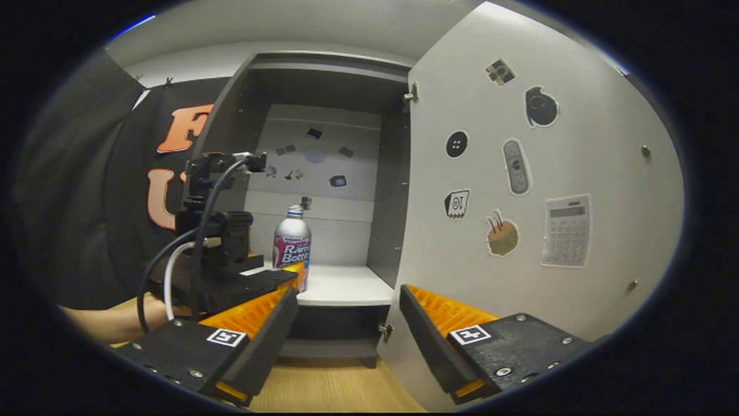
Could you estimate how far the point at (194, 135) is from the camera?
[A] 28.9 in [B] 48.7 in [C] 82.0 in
[A] 28.9 in
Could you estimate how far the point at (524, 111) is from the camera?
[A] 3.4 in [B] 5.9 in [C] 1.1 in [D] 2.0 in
[B] 5.9 in
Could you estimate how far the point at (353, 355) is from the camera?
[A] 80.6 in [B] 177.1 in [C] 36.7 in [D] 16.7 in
[D] 16.7 in
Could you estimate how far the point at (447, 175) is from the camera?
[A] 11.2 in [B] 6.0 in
[A] 11.2 in
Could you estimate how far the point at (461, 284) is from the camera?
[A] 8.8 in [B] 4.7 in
[A] 8.8 in
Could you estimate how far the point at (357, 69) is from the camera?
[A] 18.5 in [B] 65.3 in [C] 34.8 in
[A] 18.5 in
